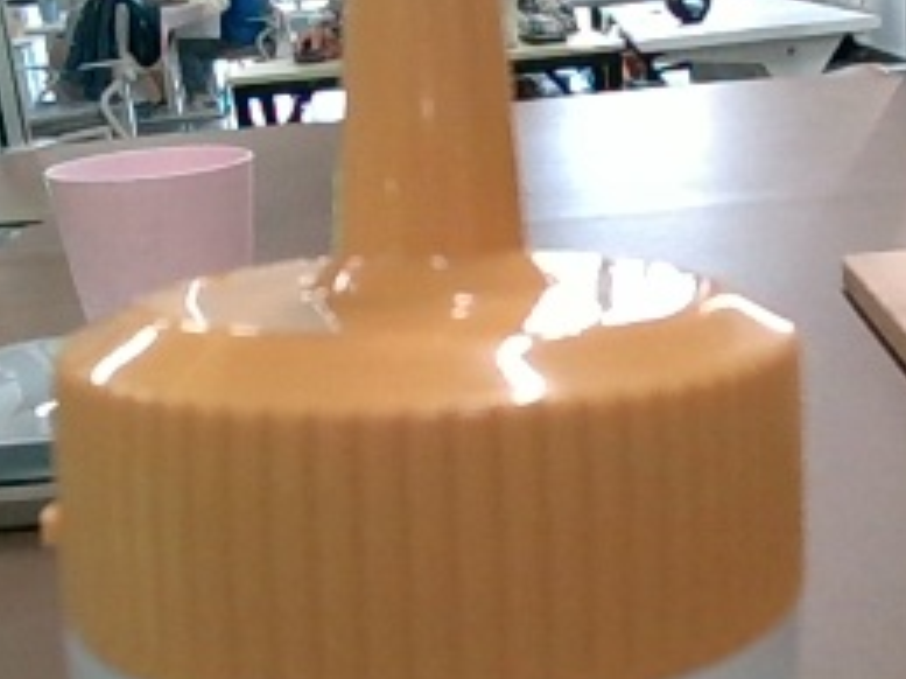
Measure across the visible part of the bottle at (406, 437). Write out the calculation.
True size ≈ 4.4 cm
Endpoints: (61, 437), (799, 437)
Size in the image = 799 - 61 = 738 px
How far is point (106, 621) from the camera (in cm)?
7.8
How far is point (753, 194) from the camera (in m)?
0.986
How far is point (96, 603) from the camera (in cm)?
7.9
